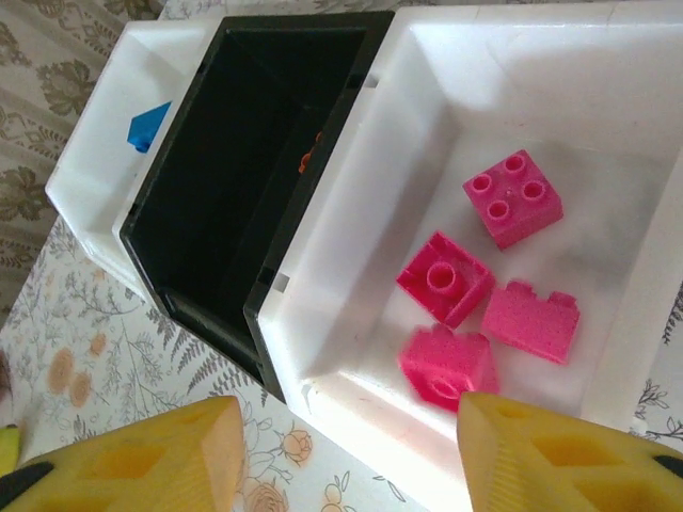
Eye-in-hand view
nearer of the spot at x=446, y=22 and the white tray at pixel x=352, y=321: The spot at x=446, y=22
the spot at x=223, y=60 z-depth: 23.7 cm
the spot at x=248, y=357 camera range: 20.9 cm
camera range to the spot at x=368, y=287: 19.9 cm
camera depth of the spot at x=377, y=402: 18.0 cm
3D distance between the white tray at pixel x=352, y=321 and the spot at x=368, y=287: 1.8 cm
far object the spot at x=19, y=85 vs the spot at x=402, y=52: The spot at x=19, y=85
